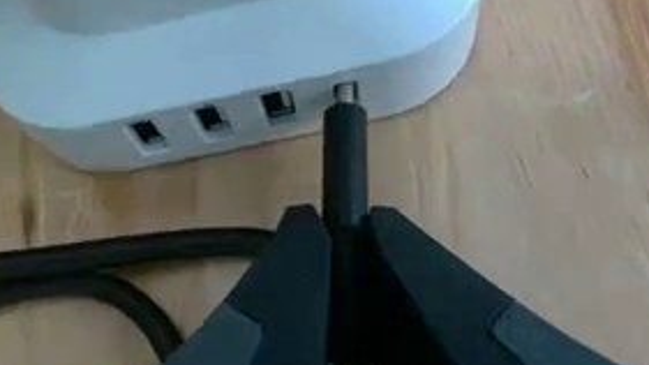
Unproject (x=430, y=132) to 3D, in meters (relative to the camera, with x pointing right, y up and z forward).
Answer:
(0.017, 0.008, 0.127)

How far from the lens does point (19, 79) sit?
0.107 metres

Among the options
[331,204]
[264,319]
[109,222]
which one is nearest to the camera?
[264,319]

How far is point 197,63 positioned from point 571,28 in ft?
0.218

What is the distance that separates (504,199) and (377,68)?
3.1 cm

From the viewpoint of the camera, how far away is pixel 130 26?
0.106m

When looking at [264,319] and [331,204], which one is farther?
[331,204]

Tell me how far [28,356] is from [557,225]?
86 millimetres

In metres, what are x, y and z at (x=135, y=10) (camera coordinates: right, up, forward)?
(-0.027, 0.024, 0.102)

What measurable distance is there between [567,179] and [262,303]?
0.065 meters

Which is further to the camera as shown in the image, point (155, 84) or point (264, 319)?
point (155, 84)

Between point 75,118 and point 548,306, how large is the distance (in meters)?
0.074

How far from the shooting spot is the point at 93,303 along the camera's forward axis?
0.400 ft

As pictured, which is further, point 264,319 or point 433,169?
point 433,169

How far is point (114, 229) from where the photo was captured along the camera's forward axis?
12.6cm

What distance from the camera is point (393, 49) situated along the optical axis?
4.15 inches

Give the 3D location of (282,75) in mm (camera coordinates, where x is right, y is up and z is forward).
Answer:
(-6, 15, 106)

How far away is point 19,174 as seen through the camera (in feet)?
0.432

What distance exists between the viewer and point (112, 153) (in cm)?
11.9

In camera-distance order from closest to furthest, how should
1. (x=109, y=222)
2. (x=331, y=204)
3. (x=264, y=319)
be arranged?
(x=264, y=319) < (x=331, y=204) < (x=109, y=222)

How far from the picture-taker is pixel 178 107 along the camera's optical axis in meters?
0.107

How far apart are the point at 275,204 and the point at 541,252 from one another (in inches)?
1.66

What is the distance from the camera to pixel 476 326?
2.83 inches
